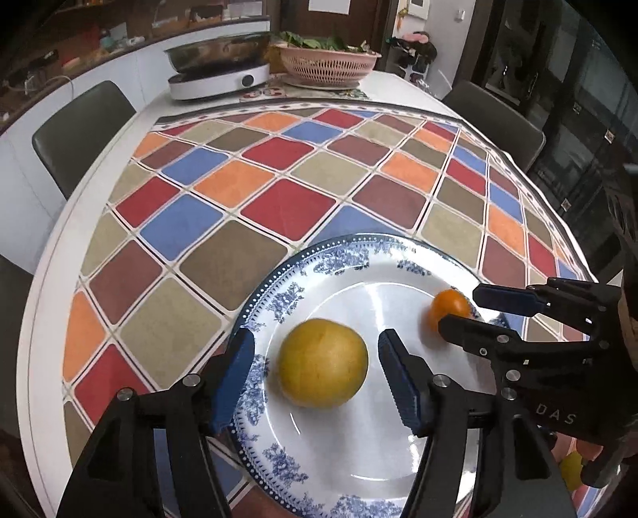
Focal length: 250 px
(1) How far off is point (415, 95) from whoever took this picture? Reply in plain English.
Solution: Point (415, 95) sits 54.7 cm from the camera.
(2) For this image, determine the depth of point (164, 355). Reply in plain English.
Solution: Relative to the camera, point (164, 355) sits at a depth of 14.1 cm.
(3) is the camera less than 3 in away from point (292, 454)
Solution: No.
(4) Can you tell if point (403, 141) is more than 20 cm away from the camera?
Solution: Yes.
